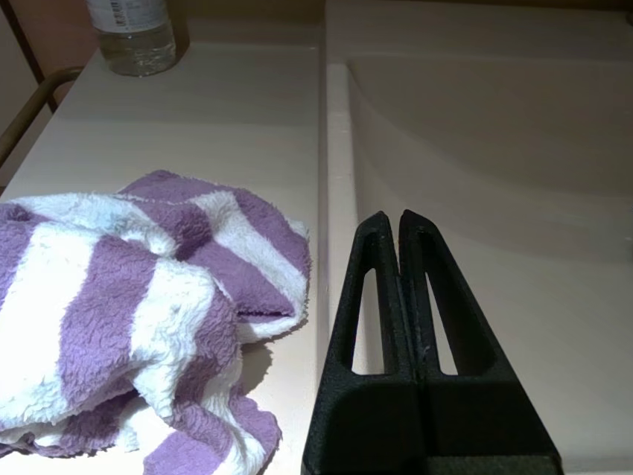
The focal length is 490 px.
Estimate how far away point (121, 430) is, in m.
0.208
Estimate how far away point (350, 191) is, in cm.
25.3
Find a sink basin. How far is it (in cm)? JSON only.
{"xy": [544, 325], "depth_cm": 33.5}
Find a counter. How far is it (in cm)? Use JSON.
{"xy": [187, 124], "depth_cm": 39.3}
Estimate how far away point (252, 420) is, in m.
0.220
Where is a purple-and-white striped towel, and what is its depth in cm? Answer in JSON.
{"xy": [83, 303], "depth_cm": 18.3}
